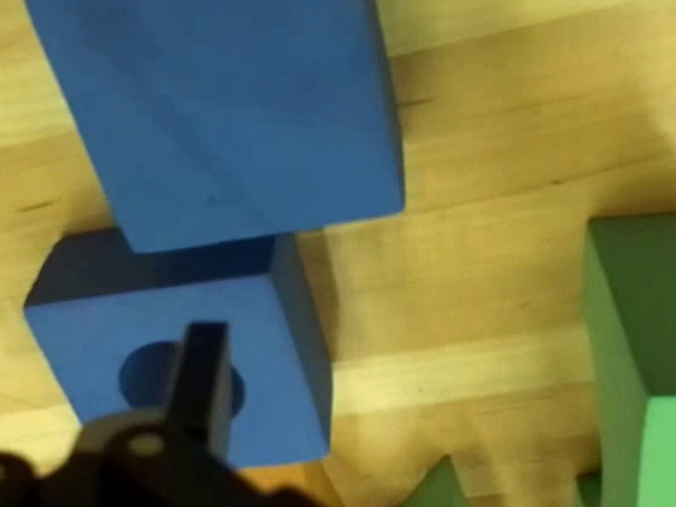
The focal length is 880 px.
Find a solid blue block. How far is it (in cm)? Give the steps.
Pixel: (205, 21)
Edges: (70, 107), (382, 44)
Size in the image = √((382 - 70)² + (107 - 44)²) = 318 px
True size ≈ 7.6 cm
Depth = focal length · true size / size in the image = 880 · 7.6 / 318 = 21.0 cm
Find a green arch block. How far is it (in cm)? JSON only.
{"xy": [671, 506], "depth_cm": 21.5}
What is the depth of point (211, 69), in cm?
20.5
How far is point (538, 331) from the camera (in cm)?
28.8
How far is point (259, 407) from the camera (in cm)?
27.2
